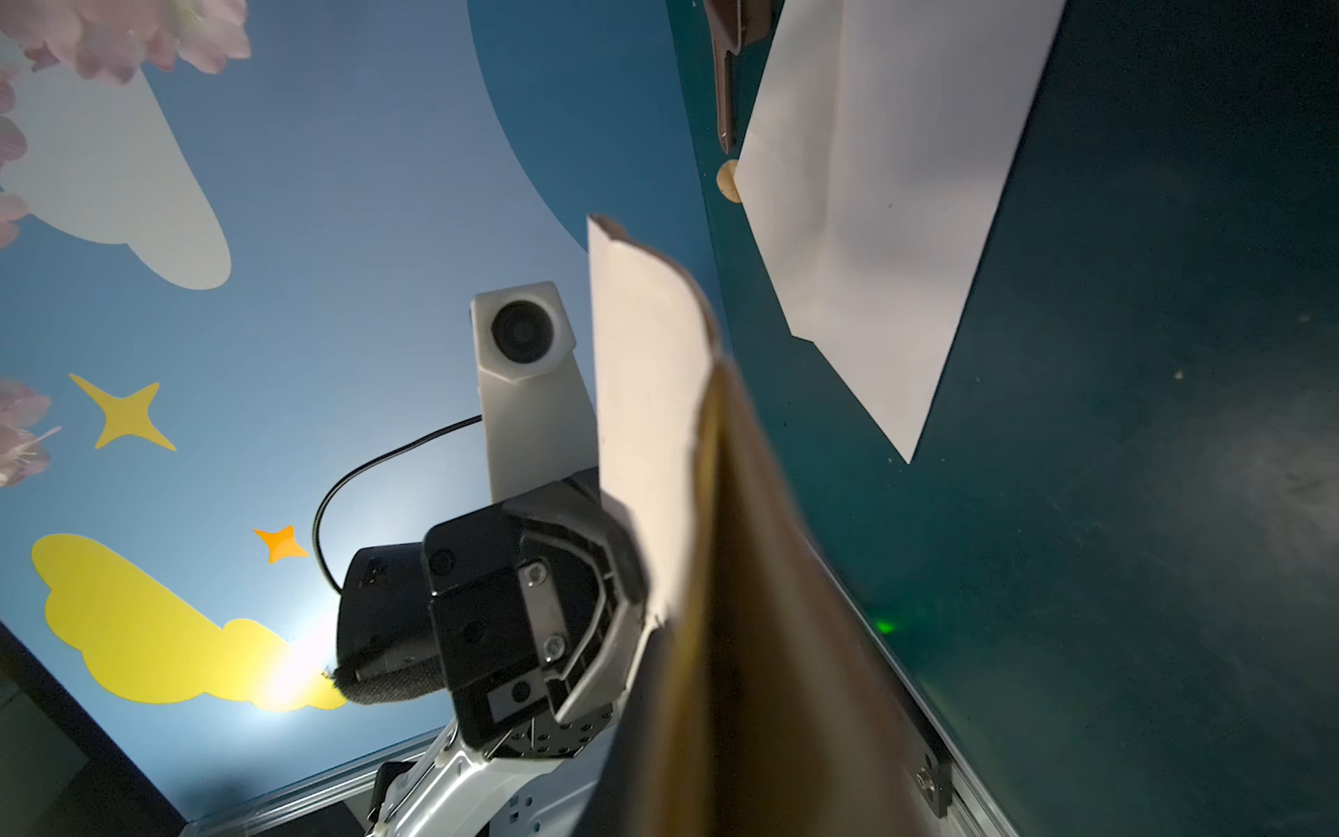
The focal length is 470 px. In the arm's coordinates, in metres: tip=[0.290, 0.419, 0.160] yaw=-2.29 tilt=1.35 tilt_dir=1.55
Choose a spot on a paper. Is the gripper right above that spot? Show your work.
Paper: at (899, 85)
Spot straight below the gripper: (1278, 451)
Error right in the image ~ -0.160 m
Error up in the image ~ -0.018 m, ignoring height (the point only appears above the landing spot because of the viewpoint)
Image right, in the arm's axes = (cos(yaw), sin(yaw)) = (cos(-2.29), sin(-2.29)) = (-0.659, -0.752)
Image up, in the arm's axes = (-sin(yaw), cos(yaw)) = (0.752, -0.659)
Move = error right * image right + error up * image up = -0.160 * (-0.659, -0.752) + (-0.018) * (0.752, -0.659) = (0.092, 0.132) m
Target = tip + move = (0.290, 0.419) + (0.092, 0.132) = (0.382, 0.551) m
Distance to move = sqrt(0.092**2 + 0.132**2) = 0.161 m
Lined up (within 0.02 m)? 0.161 >= 0.02, so no
